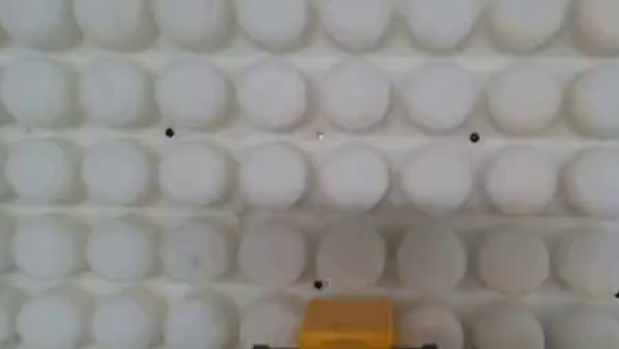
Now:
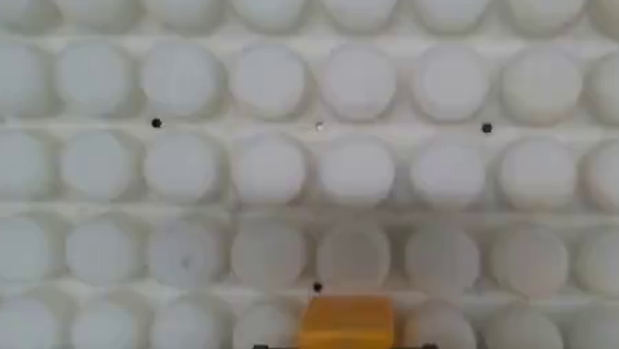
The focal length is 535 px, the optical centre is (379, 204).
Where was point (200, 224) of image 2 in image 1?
[209, 226]
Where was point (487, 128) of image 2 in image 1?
[474, 138]
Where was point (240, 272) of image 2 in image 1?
[246, 270]
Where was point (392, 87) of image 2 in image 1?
[386, 100]
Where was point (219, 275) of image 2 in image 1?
[227, 273]
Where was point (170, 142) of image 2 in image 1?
[182, 150]
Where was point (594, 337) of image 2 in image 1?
[574, 332]
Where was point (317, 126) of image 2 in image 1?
[318, 135]
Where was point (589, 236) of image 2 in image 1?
[569, 238]
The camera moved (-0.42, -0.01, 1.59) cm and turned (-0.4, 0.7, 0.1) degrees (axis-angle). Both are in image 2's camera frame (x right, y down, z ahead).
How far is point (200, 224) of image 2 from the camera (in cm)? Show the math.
Match in image 1: (209, 226)
Lens distortion: small
Corrected for the turn = (209, 226) rotated by (0.4, -0.7, -0.1) degrees = (202, 223)
Shift in x = 202 - 200 = 2 px, too small to triangulate
Estimated depth: about 19.5 cm
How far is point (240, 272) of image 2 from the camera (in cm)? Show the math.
Match in image 1: (246, 270)
Lens distortion: small
Corrected for the turn = (246, 270) rotated by (0.4, -0.7, -0.1) degrees = (239, 267)
Shift in y = 267 - 272 = -5 px, too small to triangulate
Estimated depth: about 19.5 cm
